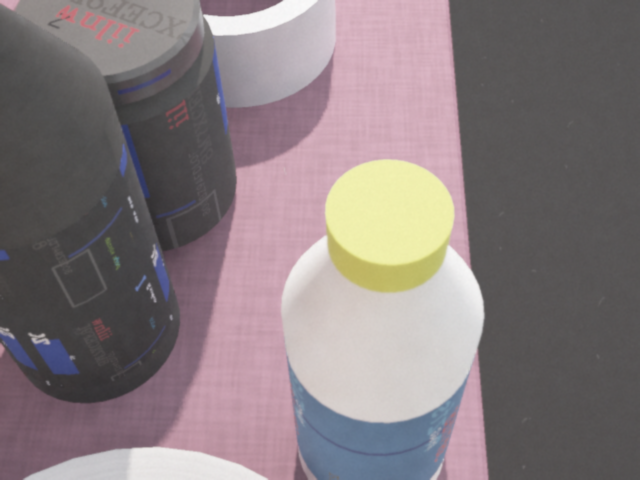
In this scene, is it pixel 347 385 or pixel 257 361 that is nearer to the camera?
pixel 347 385

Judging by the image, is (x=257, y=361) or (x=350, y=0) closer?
(x=257, y=361)

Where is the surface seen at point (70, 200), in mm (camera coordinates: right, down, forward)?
(-71, -11, 243)

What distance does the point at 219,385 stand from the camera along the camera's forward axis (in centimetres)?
34.2

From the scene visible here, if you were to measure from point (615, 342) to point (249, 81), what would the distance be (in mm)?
1041

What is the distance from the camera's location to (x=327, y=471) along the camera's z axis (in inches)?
11.33

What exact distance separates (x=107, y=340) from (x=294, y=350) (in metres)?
0.100

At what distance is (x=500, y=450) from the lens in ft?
3.979

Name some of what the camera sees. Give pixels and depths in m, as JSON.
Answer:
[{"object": "bottle", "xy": [380, 329], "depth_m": 0.213}]

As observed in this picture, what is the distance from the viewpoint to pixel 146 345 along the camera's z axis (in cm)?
32.6

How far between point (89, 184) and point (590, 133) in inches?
55.36

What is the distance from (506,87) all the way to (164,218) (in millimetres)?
1337

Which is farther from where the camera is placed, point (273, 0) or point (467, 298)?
point (273, 0)

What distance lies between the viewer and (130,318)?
0.306 meters

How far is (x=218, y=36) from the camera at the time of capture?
38.5 centimetres

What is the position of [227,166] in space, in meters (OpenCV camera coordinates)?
(-0.040, -0.031, 0.366)

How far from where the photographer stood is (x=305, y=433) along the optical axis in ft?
0.910

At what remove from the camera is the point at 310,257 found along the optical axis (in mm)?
232
